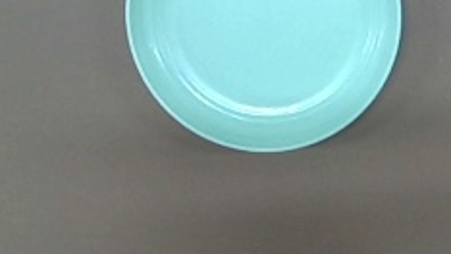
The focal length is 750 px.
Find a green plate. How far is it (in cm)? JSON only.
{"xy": [265, 16], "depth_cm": 55.2}
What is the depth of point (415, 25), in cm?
55.9
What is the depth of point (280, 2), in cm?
55.0
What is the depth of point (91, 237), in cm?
59.0
